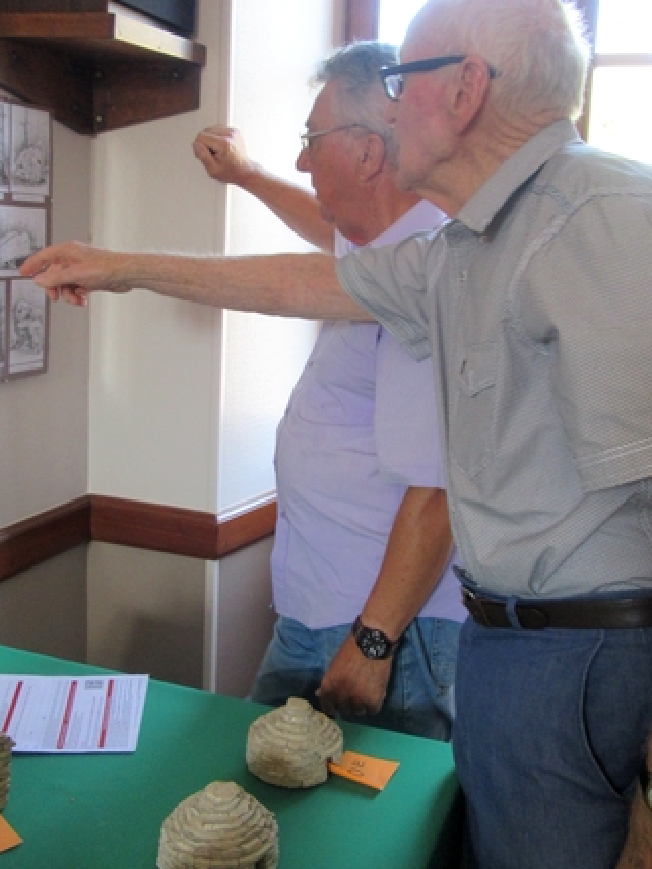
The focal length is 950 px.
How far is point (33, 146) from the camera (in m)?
1.784
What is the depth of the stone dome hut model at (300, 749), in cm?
119.2
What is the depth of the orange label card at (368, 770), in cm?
122.4
